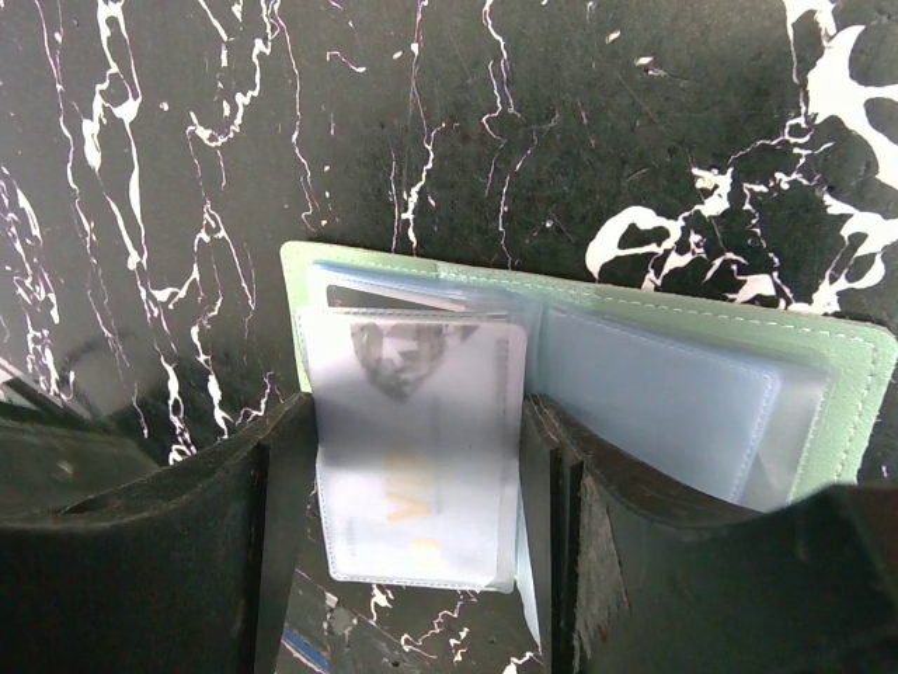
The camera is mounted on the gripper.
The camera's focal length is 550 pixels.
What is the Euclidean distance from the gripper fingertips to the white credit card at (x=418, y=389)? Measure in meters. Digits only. 0.013
